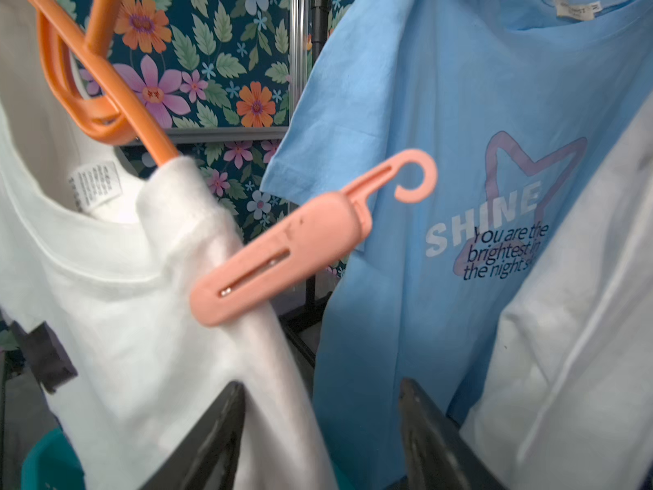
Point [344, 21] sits 18.1 centimetres from the camera.
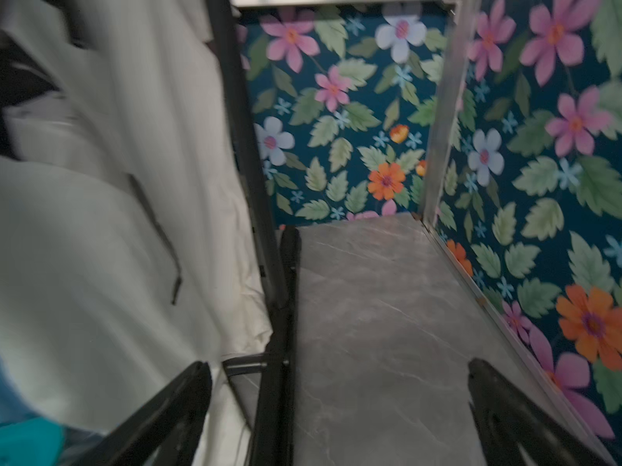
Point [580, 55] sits 25.9 centimetres from the camera.
